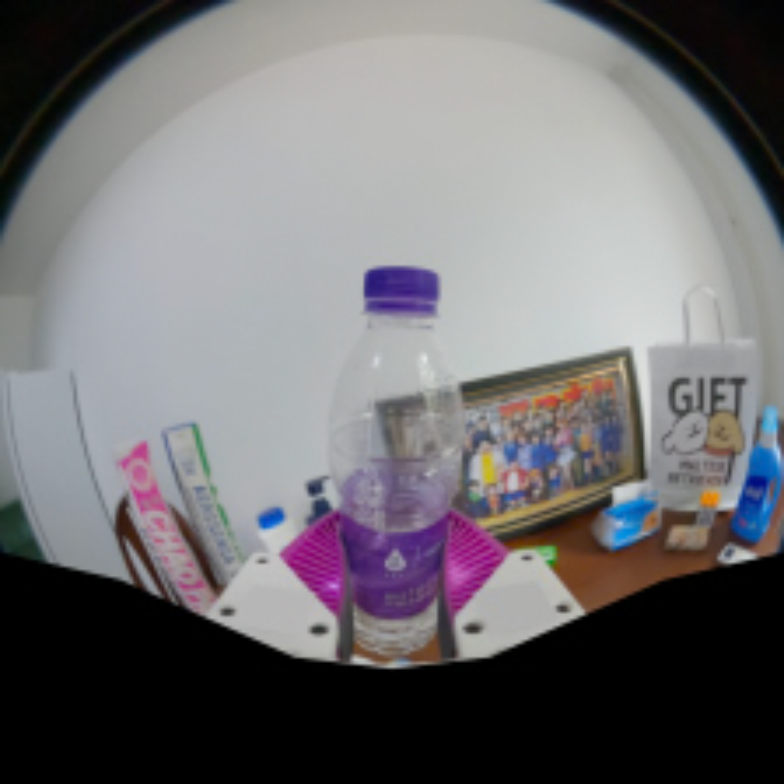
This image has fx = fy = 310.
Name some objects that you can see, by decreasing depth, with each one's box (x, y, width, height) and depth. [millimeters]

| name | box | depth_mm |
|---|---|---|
| framed group photo | [455, 350, 189, 189] | 574 |
| white bottle blue cap | [259, 508, 25, 20] | 477 |
| blue tissue pack | [592, 497, 70, 53] | 384 |
| white green long box | [164, 424, 81, 160] | 379 |

